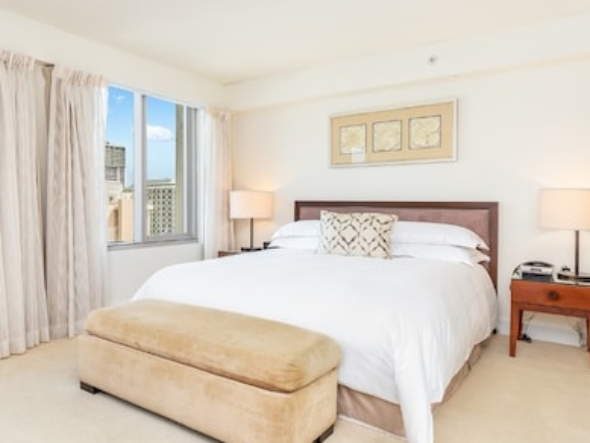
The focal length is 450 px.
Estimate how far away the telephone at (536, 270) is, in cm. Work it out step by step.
Opposite edges: (513, 269), (555, 273)
Real size across the line of sight ~ 31.0 cm
Size in the image = sqrt((555 - 513)**2 + (273 - 269)**2) = 42 px
Depth = focal length * real size / size in the image = 450 * 31.0 / 42 = 332.1 cm
